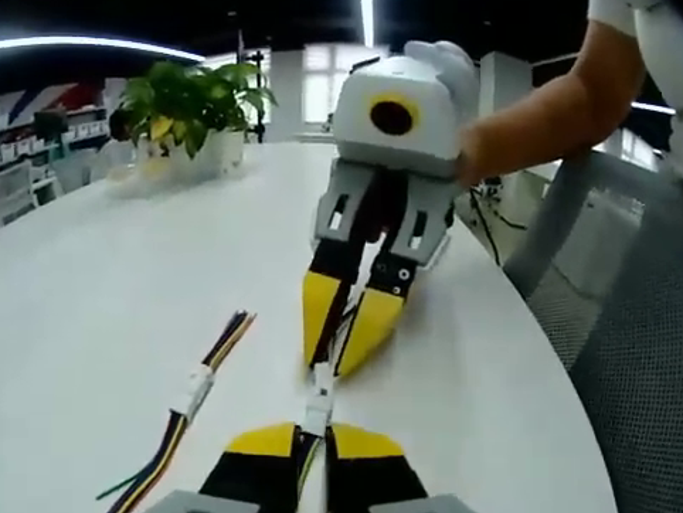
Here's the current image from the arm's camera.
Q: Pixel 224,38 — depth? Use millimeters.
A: 3997
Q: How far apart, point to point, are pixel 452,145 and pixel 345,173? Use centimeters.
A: 7.1
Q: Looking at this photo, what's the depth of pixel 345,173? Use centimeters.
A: 19.0
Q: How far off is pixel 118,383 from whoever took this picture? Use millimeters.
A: 128
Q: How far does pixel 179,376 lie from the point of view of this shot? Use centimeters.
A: 14.3
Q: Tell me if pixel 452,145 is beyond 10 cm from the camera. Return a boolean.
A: true
